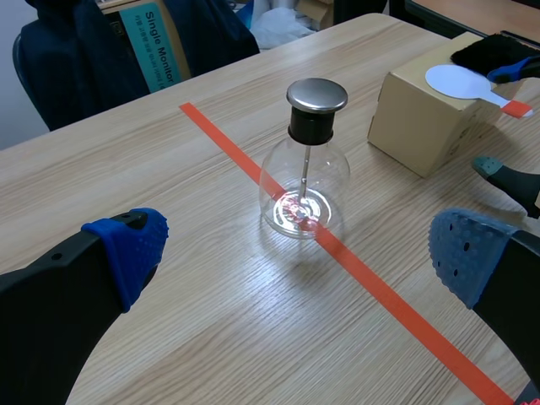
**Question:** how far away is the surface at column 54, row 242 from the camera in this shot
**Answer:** about 14.2 in

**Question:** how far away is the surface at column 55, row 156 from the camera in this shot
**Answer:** about 17.7 in

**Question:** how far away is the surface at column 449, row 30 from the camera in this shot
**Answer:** about 27.0 in

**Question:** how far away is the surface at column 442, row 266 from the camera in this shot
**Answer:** about 4.1 in

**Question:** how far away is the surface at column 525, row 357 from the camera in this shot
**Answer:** about 3.1 in

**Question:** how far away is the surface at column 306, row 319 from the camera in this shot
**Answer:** about 12.0 in

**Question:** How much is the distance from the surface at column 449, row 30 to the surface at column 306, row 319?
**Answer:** about 27.5 in

